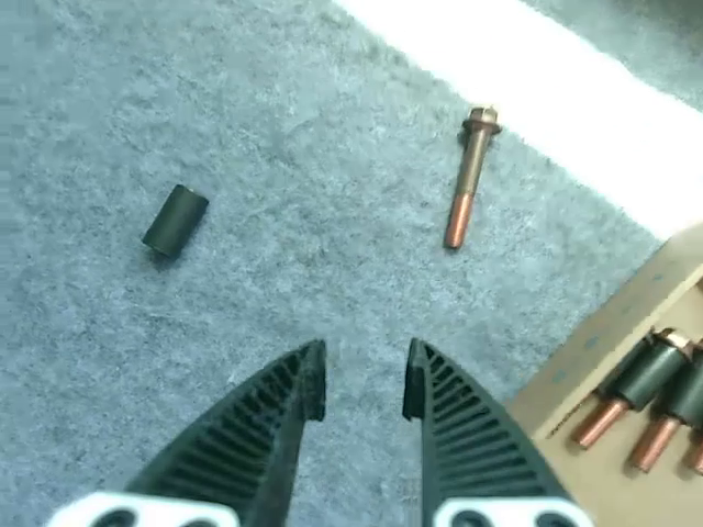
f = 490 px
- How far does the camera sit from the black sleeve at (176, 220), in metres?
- Maybe 0.238 metres.
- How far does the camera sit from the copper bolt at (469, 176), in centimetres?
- Around 25.4 centimetres.
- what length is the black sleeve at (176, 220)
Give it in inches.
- I'd say 1.3 inches.
